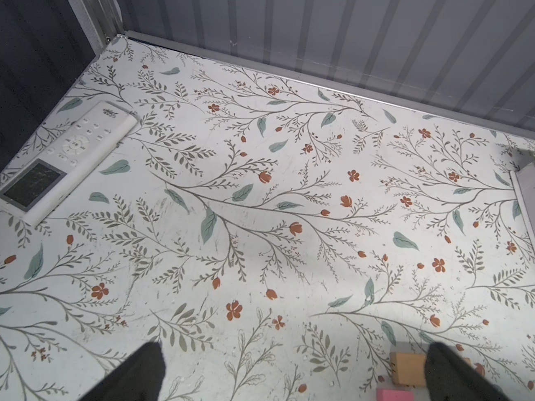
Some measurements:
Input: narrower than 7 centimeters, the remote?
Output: Yes.
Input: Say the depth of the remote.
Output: Approximately 30.2 centimeters.
